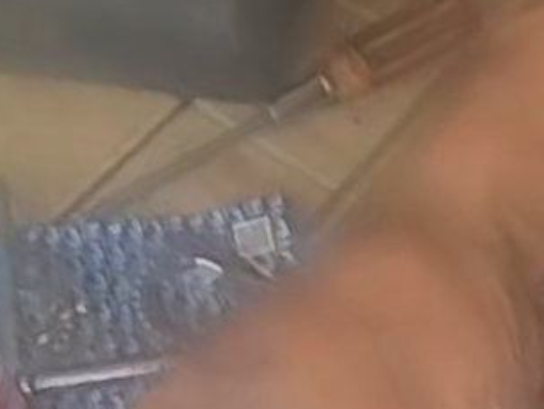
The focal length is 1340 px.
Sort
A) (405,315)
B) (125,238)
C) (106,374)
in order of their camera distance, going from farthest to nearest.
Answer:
(125,238) → (106,374) → (405,315)

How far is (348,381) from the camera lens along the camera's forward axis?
0.255 m

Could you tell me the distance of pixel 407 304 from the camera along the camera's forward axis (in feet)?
0.874

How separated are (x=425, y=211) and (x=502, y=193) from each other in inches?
0.92

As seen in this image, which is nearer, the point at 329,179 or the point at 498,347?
the point at 498,347

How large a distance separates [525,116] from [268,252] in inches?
10.13

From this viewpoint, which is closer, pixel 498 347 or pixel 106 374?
pixel 498 347

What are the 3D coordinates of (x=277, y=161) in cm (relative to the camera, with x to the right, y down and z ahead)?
(0.2, -1.9, 58.4)

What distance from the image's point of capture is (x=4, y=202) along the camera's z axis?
22.23 inches

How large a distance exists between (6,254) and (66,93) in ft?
0.316

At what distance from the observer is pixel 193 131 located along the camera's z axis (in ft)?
1.970

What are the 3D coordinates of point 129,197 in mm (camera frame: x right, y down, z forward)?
(-61, -3, 573)

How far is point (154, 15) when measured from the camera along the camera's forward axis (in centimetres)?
57.9

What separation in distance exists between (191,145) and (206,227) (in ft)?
0.155

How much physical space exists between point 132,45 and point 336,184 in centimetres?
11.0

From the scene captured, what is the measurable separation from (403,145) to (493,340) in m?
0.344

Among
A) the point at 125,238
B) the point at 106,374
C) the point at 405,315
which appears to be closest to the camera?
the point at 405,315

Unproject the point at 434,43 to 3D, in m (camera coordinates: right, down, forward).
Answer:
(0.075, -0.075, 0.623)

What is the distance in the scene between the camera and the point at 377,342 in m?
0.261

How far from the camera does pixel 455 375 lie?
0.861 ft

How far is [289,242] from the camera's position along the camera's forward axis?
0.559 meters

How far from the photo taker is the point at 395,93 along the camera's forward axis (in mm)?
618

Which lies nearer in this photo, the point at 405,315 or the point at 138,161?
the point at 405,315
